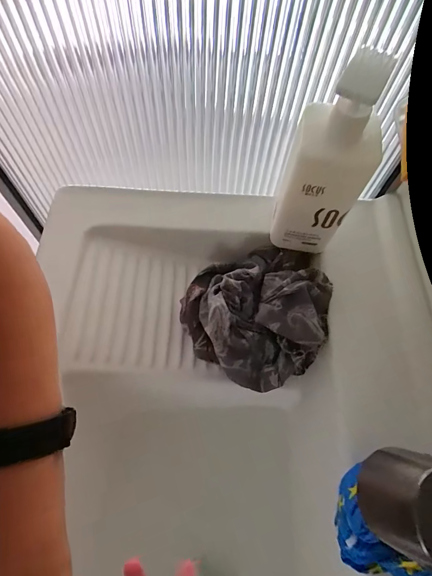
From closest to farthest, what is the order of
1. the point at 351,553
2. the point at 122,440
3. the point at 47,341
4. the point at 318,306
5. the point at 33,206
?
the point at 47,341 → the point at 351,553 → the point at 318,306 → the point at 122,440 → the point at 33,206

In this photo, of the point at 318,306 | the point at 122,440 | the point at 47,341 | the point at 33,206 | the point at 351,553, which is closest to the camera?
the point at 47,341

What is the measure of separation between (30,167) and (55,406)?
0.425 meters

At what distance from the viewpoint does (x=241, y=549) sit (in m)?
0.435

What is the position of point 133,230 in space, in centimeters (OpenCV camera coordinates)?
(-11.7, -8.1, 47.4)

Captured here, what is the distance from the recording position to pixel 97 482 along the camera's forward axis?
1.444 ft

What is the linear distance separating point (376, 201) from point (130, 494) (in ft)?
1.779

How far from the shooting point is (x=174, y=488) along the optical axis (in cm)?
46.1

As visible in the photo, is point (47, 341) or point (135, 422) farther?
point (135, 422)

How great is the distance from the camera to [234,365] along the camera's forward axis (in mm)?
408

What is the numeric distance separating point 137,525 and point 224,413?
0.178m

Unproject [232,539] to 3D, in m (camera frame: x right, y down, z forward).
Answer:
(0.022, 0.330, 0.441)

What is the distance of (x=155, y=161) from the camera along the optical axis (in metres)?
0.582

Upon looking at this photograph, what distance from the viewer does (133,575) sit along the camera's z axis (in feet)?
0.859

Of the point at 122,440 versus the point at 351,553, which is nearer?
the point at 351,553

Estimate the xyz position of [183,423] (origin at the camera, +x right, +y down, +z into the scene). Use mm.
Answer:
(-48, 198, 490)

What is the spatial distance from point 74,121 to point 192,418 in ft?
1.599

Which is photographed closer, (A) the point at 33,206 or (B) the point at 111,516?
(B) the point at 111,516

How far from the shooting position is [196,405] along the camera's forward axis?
1.631 ft

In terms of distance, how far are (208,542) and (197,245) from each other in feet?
1.306

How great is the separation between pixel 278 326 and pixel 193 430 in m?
0.211

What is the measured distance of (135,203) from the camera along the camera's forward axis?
1.649 ft

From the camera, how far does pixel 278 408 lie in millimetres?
501
